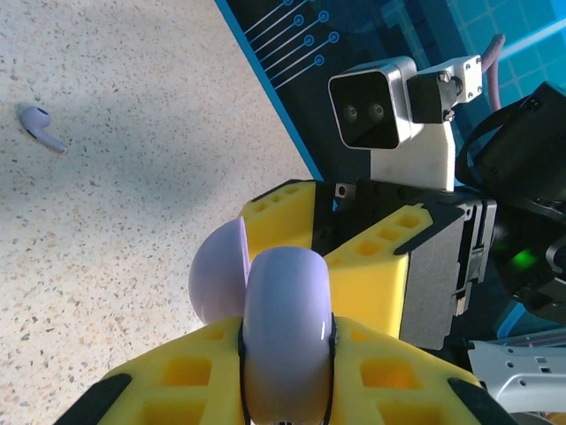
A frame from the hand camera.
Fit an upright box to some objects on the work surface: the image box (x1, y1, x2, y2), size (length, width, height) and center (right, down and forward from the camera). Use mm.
1. white earbud: [19, 106, 66, 152], [31, 10, 16], [-158, -54, 226] mm

